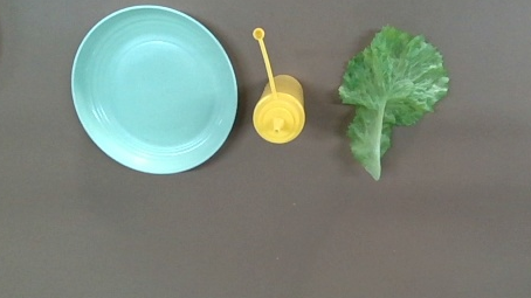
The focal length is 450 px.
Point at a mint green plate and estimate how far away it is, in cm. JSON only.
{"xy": [152, 75], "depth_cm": 54.6}
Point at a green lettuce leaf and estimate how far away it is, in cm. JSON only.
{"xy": [394, 81], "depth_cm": 52.2}
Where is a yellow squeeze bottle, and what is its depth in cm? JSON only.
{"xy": [280, 109], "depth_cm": 40.5}
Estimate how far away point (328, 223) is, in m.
0.596
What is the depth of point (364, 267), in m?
0.611
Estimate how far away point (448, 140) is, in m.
0.557
